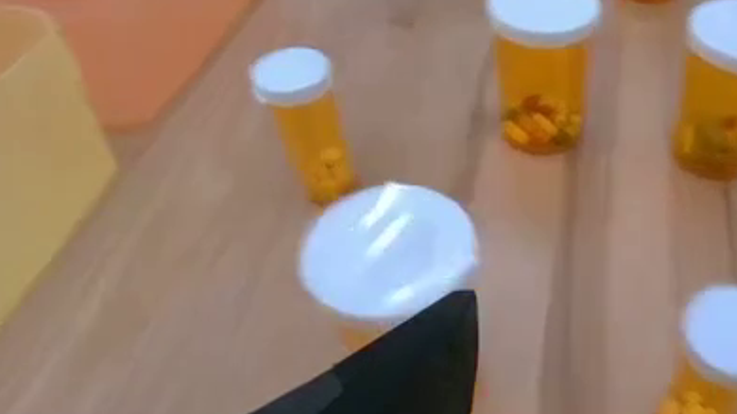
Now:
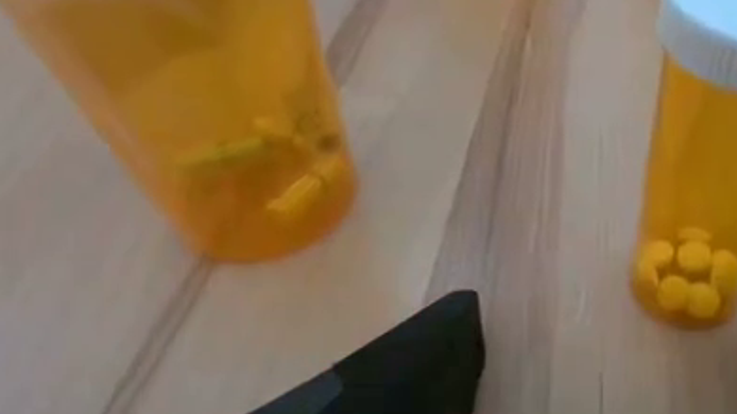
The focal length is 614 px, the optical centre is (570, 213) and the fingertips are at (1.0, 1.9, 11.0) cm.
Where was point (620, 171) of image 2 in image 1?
[644, 342]
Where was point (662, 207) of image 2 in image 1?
[675, 378]
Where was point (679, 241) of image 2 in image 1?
[684, 401]
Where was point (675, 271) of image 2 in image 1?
out of view
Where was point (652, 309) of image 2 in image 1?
out of view
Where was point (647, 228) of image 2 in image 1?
[665, 391]
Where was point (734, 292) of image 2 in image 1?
out of view
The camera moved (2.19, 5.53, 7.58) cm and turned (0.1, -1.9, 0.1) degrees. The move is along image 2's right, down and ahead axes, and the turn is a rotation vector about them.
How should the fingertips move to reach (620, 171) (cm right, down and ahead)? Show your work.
Same point in image 1: (644, 342)
Lens distortion: small
With the camera's turn undone = (644, 342) rotated by (-0.1, 1.9, -0.1) degrees = (665, 344)
Shift in y = 344 − 171 = 173 px
Pixels from centre = 344 − 213 = 131 px
Depth = (focal length × move down − pixels from centre × move ahead) / shift = (614 × 5.53 − 131 × 7.58) / 173 = (3395.42 − 992.98) / 173 = 2402.44 / 173 = 13.9 cm
Right of the camera = (x − centre x) × depth / focal length = (620 − 570) × 13.9 / 614 = 1.1 cm
Down from the camera = (y − centre y) × depth / focal length = (171 − 213) × 13.9 / 614 = -1.0 cm
Offset = (right, down, depth) − fingertips = (1.1, -1.0, 13.9) − (1.0, 1.9, 11.0) = (0.1, -2.9, 2.9) cm
If I closed now, would that point be between the fingertips? no
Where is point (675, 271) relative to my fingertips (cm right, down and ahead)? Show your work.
Same point in image 1: out of view, so can't triangulate
Estimated depth ≈ 10.5 cm
Right of the camera = (x − centre x) × depth / focal length = (675 − 570) × 10.5 / 614 = 1.8 cm
Down from the camera = (y − centre y) × depth / focal length = (271 − 213) × 10.5 / 614 = 1.0 cm
Offset = (right, down, depth) − fingertips = (1.8, 1.0, 10.5) − (1.0, 1.9, 11.0) = (0.8, -0.9, -0.5) cm
If I closed now, would that point be between the fingertips? maybe
